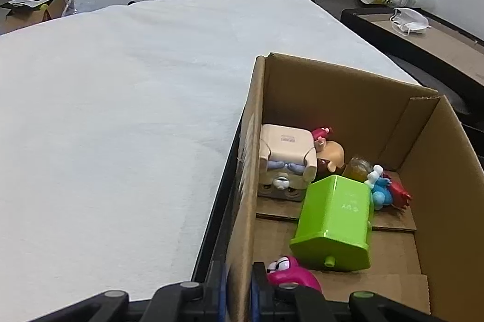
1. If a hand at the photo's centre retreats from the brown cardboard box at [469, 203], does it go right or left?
left
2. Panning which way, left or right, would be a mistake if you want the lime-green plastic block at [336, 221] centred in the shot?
left
